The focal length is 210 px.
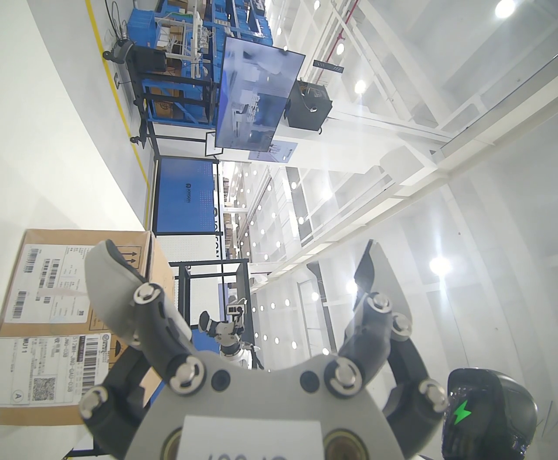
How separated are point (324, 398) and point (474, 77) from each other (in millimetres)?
5118

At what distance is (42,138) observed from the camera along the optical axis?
0.914 ft

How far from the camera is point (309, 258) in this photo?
5901 millimetres

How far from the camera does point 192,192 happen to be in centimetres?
368.3

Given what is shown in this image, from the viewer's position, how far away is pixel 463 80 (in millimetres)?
3162

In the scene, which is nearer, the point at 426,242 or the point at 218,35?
the point at 218,35

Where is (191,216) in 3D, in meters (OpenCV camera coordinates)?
(-1.260, -0.290, 3.503)

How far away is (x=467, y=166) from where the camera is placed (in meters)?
3.982

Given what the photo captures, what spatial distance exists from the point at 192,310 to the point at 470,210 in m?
5.374

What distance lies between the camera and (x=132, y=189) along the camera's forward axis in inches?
103.66

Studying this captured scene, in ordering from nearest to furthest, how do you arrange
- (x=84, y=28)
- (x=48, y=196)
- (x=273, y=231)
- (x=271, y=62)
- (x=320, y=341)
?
(x=48, y=196) → (x=84, y=28) → (x=271, y=62) → (x=320, y=341) → (x=273, y=231)

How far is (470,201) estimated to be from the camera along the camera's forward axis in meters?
3.893

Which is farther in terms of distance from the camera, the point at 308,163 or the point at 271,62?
the point at 308,163

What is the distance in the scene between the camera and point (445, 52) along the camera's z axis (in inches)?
122.39

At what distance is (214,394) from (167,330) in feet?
0.093

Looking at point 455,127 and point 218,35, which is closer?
point 218,35

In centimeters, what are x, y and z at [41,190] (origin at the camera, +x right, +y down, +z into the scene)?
(-33.2, -6.5, 28.5)

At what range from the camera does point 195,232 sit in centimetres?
341.4

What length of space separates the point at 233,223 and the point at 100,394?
19.007 ft

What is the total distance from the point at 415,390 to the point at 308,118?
4193 mm

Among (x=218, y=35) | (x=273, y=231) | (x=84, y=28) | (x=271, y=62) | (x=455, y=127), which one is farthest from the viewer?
(x=273, y=231)

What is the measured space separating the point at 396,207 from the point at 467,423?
5.362 m

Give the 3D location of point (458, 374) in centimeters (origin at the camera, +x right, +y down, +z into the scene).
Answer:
(49.0, 35.8, 48.8)
